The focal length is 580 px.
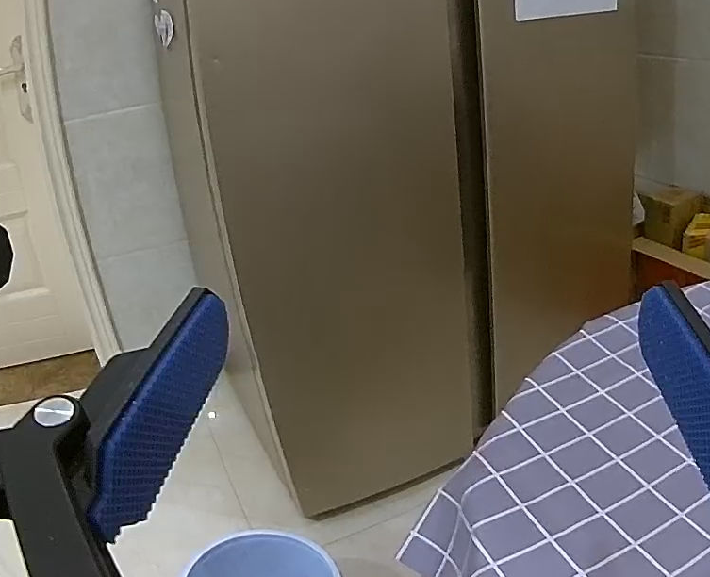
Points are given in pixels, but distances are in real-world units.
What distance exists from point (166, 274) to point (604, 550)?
4.956 ft

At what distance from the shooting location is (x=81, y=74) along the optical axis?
1.32 m

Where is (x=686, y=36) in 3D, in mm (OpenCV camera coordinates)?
(891, -641, 1270)

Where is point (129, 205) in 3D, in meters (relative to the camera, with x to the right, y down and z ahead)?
(-0.623, -0.199, 1.515)

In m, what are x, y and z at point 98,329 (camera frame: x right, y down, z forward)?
(-0.751, 0.157, 1.609)

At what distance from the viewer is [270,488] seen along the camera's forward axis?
51.13 inches

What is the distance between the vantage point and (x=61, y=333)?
1.79 metres

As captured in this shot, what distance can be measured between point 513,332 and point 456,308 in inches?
6.68

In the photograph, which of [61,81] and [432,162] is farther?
[61,81]

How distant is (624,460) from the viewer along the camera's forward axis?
361mm

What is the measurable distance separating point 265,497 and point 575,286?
845 millimetres

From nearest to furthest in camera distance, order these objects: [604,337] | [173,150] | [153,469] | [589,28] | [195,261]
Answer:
1. [153,469]
2. [604,337]
3. [589,28]
4. [173,150]
5. [195,261]

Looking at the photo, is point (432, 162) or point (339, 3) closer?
point (339, 3)

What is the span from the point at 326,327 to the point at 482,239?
1.109 ft

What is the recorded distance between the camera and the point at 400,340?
1.07 metres

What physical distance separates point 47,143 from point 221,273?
0.73 meters

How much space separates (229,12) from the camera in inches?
28.44

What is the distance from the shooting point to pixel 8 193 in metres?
1.56

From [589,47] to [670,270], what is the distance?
2.062 feet

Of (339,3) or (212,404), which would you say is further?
(212,404)

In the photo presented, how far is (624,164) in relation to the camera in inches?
46.13

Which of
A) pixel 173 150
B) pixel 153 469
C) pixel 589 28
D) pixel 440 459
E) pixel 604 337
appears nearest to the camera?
pixel 153 469

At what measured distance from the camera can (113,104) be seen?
4.538ft
